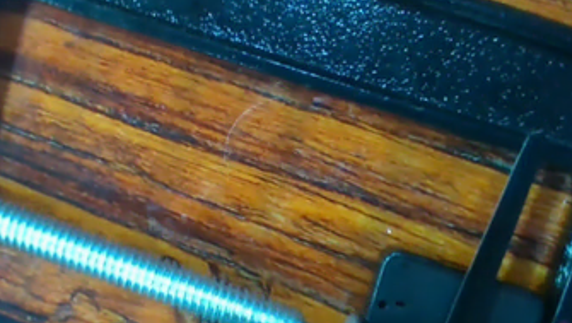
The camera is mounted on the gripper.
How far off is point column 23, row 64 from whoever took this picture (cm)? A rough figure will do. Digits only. 27
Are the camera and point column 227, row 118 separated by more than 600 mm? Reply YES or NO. NO.
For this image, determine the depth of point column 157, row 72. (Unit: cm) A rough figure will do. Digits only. 27
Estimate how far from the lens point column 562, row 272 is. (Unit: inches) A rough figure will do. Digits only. 10
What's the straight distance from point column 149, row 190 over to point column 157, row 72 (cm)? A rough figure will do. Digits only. 4
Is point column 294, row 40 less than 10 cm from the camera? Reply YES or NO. NO.
